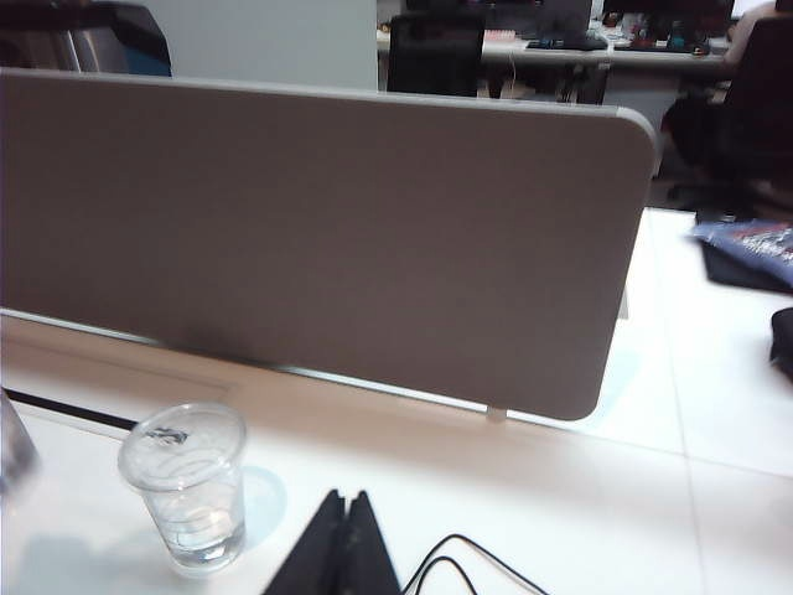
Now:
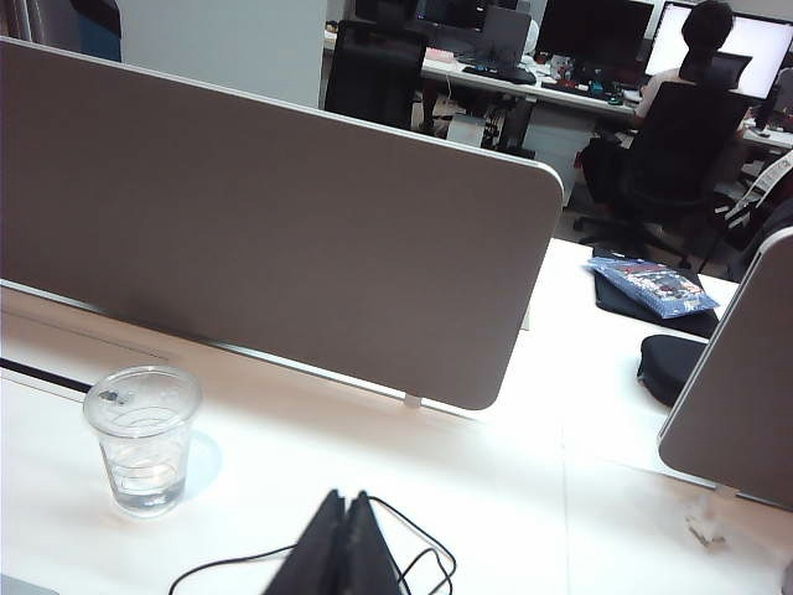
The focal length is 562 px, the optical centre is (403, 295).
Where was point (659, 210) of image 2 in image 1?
[767, 164]
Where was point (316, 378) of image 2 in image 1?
[389, 397]
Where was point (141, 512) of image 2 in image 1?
[203, 567]
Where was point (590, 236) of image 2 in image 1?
[688, 203]
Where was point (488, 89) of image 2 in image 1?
[557, 63]
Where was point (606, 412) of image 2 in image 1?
[736, 408]
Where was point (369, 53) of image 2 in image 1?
[426, 47]
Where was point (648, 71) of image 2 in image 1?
[735, 13]
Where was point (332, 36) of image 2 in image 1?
[386, 36]
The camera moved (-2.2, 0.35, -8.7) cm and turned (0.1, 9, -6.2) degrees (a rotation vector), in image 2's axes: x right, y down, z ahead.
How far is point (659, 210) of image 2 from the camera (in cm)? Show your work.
Match in image 1: (767, 164)
Lens distortion: small
Corrected for the turn = (767, 164) rotated by (-0.1, -9, 6.2) degrees = (663, 208)
Disparity in x = 663 - 659 = 4 px, too small to triangulate
Estimated depth ~ 302.4 cm
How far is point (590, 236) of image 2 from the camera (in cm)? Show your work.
Match in image 1: (688, 203)
Lens distortion: small
Corrected for the turn = (688, 203) rotated by (-0.1, -9, 6.2) degrees = (592, 235)
Disparity in x = 592 - 590 = 2 px, too small to triangulate
Estimated depth ~ 342.9 cm
